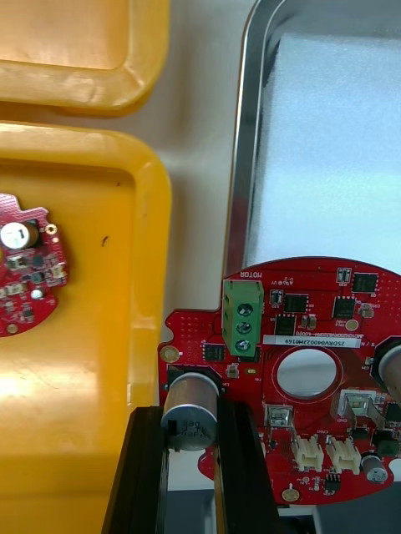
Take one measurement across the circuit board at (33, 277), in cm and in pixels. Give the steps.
Real size ≈ 7.5 cm
Edge pixels: (33, 209), (33, 326)
Size in pixels = 326 - 209 = 117 px
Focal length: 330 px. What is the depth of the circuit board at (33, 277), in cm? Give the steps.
Depth = focal length * real size / size in pixels = 330 * 7.5 / 117 = 21.2 cm
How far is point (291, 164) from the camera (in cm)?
21.1
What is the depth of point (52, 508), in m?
0.269
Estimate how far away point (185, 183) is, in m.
0.213
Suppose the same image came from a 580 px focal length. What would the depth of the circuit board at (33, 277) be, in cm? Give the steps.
Depth = focal length * real size / size in pixels = 580 * 7.5 / 117 = 37.2 cm
